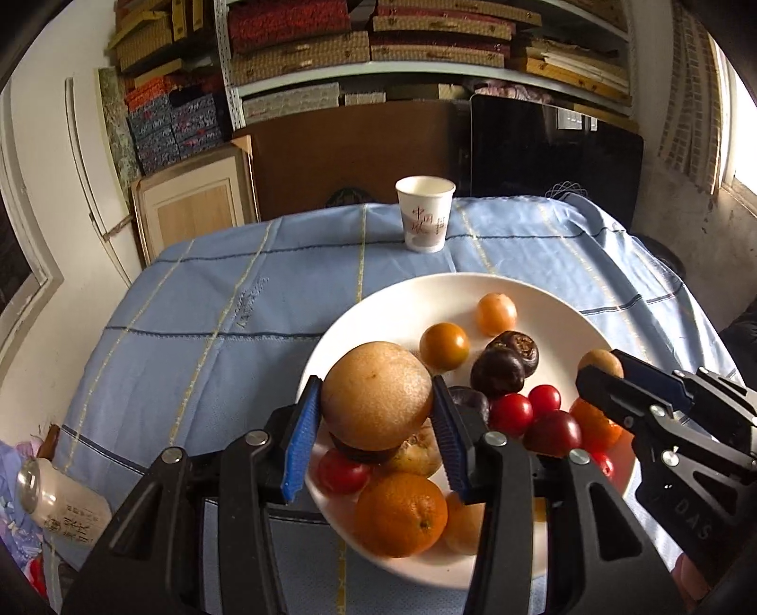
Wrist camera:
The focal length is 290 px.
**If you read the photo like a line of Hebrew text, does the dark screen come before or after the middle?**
before

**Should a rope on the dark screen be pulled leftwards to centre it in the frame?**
yes

